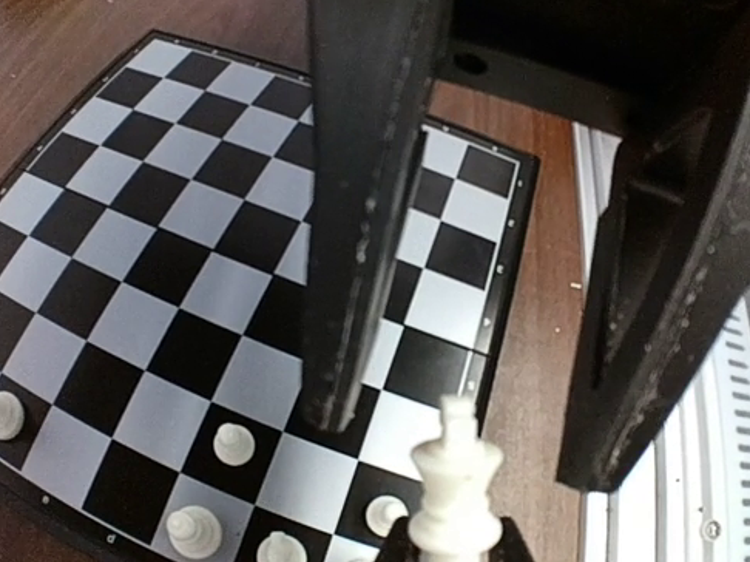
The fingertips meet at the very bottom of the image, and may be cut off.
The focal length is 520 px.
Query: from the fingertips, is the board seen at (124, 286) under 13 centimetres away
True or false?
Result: false
